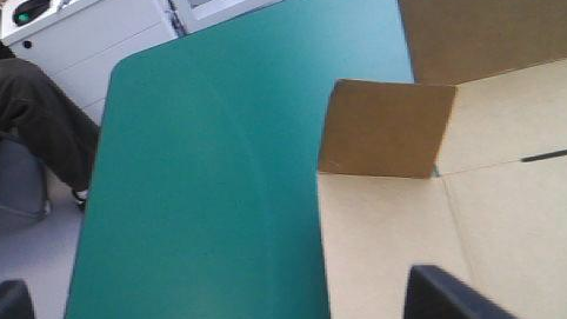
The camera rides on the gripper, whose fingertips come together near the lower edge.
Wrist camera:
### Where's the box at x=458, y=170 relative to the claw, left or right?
The box at x=458, y=170? right.

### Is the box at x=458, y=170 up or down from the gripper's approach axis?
Shift down.

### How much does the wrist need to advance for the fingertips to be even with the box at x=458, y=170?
That'd be 12 in.

